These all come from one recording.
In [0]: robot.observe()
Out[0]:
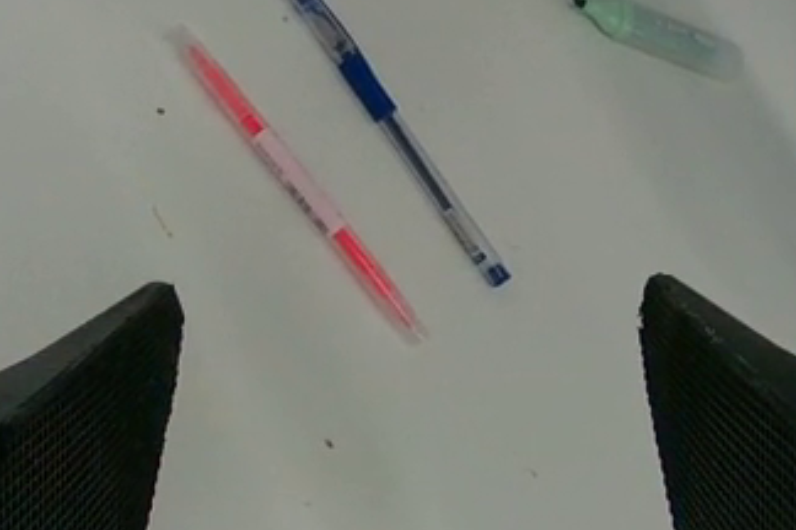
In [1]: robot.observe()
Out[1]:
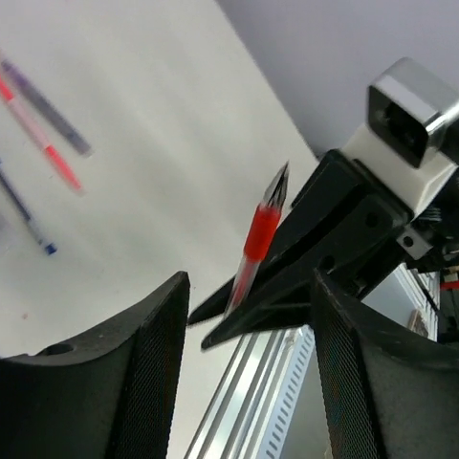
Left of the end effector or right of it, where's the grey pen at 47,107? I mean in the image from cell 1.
left
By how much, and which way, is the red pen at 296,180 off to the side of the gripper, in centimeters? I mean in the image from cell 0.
left by 4
